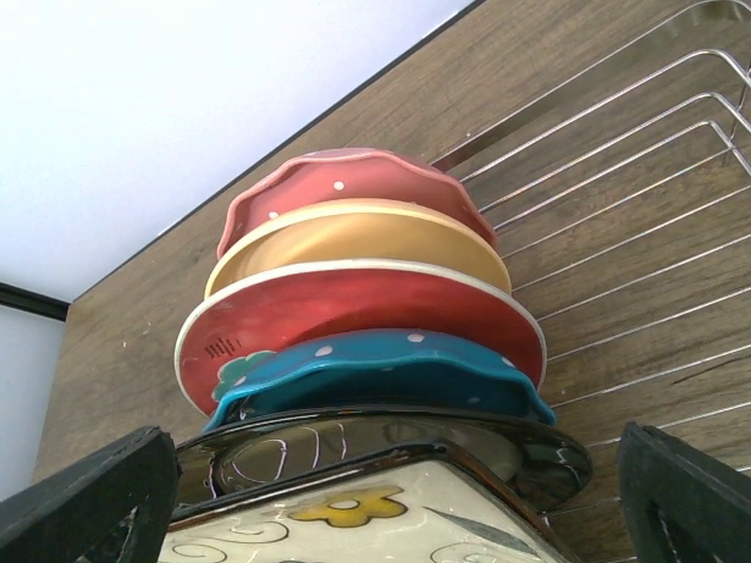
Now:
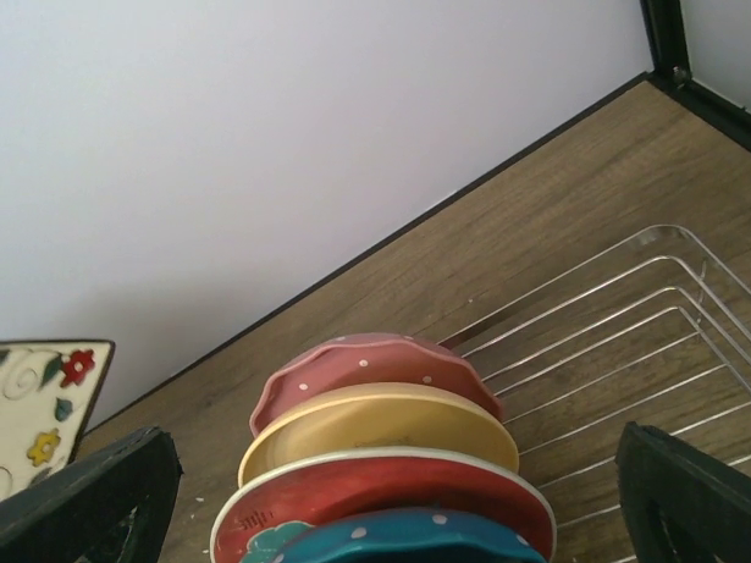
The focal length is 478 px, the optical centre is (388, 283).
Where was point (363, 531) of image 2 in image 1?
[329, 349]
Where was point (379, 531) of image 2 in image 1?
[347, 349]
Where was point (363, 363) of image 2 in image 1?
[338, 186]
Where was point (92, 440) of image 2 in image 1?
[88, 300]
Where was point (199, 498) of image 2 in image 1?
hidden
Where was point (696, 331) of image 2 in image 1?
[727, 148]
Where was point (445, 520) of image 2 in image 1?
[421, 339]
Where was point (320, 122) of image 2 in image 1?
out of view
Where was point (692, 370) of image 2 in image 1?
[715, 196]
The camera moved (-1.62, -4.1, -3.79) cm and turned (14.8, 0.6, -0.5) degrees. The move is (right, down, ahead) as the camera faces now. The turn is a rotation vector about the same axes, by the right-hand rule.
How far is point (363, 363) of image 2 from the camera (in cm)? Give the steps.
In image 1: (338, 186)
Lens distortion: small
Without the rotation = (338, 186) rotated by (-14.8, -0.6, 0.5) degrees = (334, 310)
Parallax in y = 310 - 363 = -53 px
Pixels from centre = 310 - 283 = 27 px
Depth = (focal length * move down - pixels from centre * move ahead) / parallax = (478 * (-4.1) - 27 * (-3.79)) / (-53) = (-1959.8 - (-102.33)) / (-53) = -1857.47 / (-53) = 35.0 cm
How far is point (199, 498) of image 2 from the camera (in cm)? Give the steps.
In image 1: hidden, so can't triangulate
Estimated depth ~ 60.6 cm
